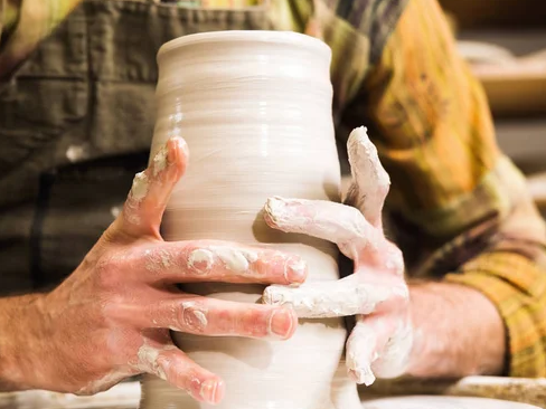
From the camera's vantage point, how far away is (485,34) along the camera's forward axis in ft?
8.16

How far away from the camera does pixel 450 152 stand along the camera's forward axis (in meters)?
1.10

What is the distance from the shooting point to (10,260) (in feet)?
3.00

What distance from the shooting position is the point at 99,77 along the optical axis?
2.85ft

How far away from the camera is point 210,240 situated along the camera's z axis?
0.50m

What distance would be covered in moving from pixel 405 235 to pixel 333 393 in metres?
0.68

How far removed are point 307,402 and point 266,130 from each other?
0.65ft

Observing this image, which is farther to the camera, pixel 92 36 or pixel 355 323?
pixel 92 36

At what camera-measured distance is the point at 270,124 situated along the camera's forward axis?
0.55 m

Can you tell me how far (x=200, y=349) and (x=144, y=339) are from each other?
40mm

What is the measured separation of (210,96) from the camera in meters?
0.55

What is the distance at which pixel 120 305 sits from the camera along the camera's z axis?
0.52m

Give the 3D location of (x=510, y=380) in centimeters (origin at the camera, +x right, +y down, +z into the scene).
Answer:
(22, 16, 68)

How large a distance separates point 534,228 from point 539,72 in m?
1.04

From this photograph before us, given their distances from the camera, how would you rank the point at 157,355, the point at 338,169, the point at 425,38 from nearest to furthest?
the point at 157,355 < the point at 338,169 < the point at 425,38

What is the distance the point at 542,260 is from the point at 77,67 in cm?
68

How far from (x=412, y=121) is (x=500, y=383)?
0.48 meters

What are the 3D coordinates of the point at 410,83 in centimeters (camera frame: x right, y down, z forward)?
(19, -17, 106)

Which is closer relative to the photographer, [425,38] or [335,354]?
[335,354]

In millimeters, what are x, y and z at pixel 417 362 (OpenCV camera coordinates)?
(144, 158, 746)

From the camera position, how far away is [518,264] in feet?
3.31

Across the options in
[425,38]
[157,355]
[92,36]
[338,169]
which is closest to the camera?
[157,355]

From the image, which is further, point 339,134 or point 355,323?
point 339,134
